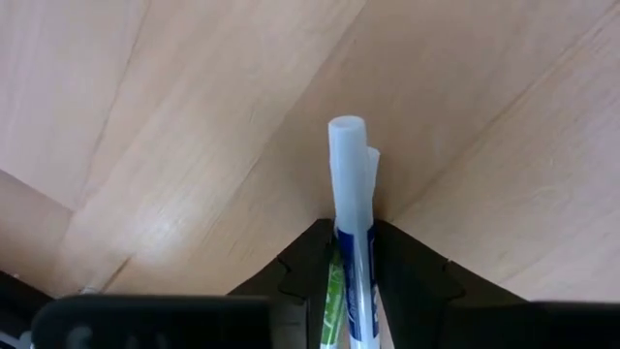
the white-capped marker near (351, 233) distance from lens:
9.2 centimetres
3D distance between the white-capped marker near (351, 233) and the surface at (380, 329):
5.3 centimetres
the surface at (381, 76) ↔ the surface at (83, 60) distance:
8.7 centimetres
